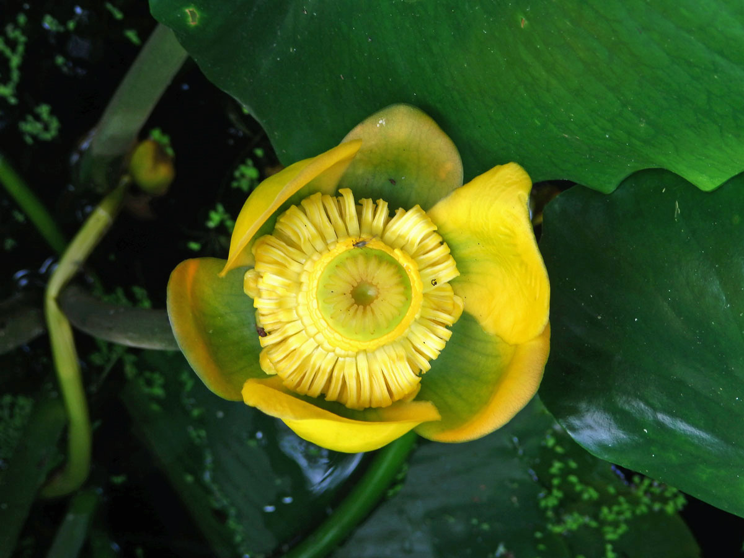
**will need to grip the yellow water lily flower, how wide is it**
Just about 2.4 in.

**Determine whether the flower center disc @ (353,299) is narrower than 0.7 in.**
nope

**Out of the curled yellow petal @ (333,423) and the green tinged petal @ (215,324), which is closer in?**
The curled yellow petal is closer to the camera.

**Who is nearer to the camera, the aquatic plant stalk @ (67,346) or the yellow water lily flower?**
It's the yellow water lily flower.

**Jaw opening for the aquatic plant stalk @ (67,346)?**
I'd estimate 0.2 in.

